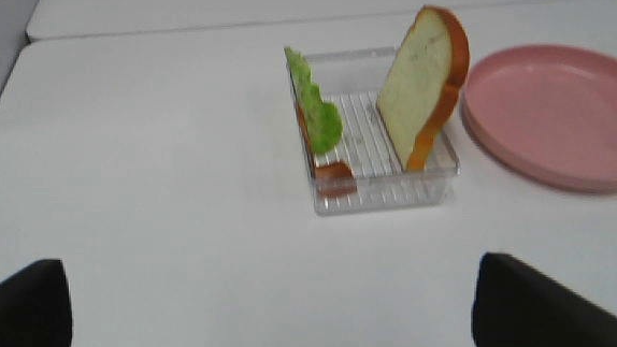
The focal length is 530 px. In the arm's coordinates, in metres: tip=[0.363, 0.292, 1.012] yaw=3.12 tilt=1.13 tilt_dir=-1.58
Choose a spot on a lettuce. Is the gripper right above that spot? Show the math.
Lettuce: at (313, 113)
Where the gripper would land: below the image
Error right in the image ~ 0.044 m
Error up in the image ~ 0.347 m
Image right, in the arm's axes = (cos(yaw), sin(yaw)) = (cos(3.12), sin(3.12)) = (-1.000, 0.022)
Image up, in the arm's axes = (-sin(yaw), cos(yaw)) = (-0.022, -1.000)
Move = error right * image right + error up * image up = 0.044 * (-1.000, 0.022) + 0.347 * (-0.022, -1.000) = (-0.052, -0.346) m
Target = tip + move = (0.363, 0.292) + (-0.052, -0.346) = (0.311, -0.054) m
Distance to move = sqrt((-0.052)**2 + (-0.346)**2) = 0.350 m
Lined up (within 0.02 m)? 0.350 >= 0.02, so no
